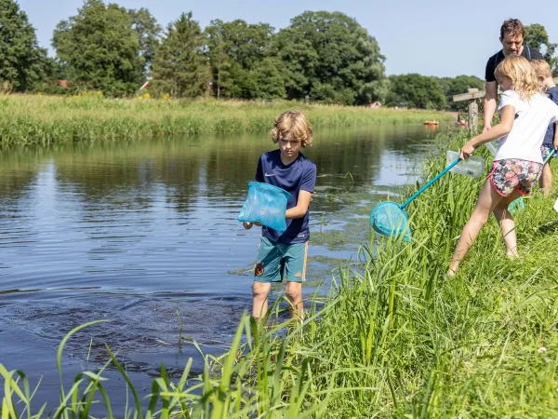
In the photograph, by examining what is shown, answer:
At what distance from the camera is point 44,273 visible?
21.8 feet

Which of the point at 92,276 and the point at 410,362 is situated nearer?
the point at 410,362

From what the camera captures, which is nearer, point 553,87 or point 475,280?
point 475,280

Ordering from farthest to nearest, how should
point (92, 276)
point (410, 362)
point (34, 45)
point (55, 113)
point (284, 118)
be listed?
point (34, 45) > point (55, 113) > point (92, 276) > point (284, 118) > point (410, 362)

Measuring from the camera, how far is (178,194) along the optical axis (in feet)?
39.9

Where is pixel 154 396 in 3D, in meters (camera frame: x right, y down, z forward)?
(-0.40, 0.61, 2.46)

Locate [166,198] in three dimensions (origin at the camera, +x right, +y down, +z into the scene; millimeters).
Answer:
(-1732, -164, 11594)

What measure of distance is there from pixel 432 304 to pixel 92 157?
1490cm

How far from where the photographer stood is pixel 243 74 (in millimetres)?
71250

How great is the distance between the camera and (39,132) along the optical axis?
2173 cm

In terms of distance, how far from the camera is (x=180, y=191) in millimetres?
12508

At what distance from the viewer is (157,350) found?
4.66 metres

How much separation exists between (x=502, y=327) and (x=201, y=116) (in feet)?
90.9

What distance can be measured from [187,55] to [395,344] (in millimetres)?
59149

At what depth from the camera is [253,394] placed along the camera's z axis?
12.4 ft

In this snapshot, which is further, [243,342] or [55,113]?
[55,113]

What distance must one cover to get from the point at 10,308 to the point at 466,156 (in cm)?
342

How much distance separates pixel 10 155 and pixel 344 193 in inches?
355

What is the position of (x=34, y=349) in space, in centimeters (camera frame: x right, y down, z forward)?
(-150, 86, 464)

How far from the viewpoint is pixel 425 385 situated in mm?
3189

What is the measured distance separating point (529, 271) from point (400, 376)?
1.44 metres

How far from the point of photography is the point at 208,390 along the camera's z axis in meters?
2.28

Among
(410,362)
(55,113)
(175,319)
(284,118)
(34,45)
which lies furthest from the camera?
(34,45)
